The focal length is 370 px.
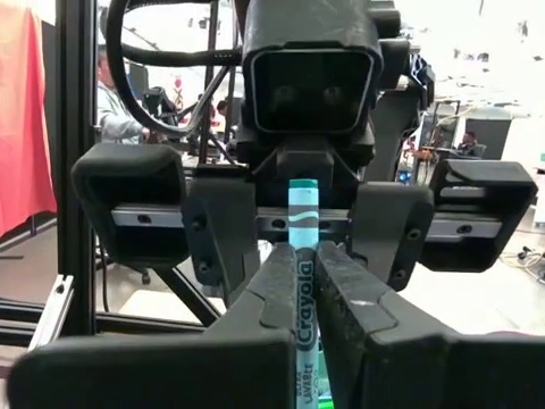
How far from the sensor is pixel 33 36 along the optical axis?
295.2cm

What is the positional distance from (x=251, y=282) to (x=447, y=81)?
5201mm

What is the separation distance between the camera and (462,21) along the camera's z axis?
170.42 inches

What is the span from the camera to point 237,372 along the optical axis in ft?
0.115

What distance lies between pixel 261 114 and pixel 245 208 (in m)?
0.039

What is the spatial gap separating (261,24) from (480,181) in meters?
0.100

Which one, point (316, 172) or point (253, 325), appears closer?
point (253, 325)

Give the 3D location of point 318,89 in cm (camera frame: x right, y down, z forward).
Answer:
(1.7, -4.3, 13.8)

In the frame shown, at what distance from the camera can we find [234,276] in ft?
0.450

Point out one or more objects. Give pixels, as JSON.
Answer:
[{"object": "teal crayon", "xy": [301, 307]}]

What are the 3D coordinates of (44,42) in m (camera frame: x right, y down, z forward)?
(-1.950, -1.386, 3.111)

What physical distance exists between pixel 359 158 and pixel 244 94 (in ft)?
0.186

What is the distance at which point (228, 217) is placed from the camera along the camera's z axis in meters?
0.140

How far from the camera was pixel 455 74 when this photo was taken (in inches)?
177.08

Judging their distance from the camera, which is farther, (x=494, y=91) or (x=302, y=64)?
(x=494, y=91)

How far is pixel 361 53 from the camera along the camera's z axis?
126 mm

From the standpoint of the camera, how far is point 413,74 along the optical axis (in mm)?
434

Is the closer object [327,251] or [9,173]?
[327,251]
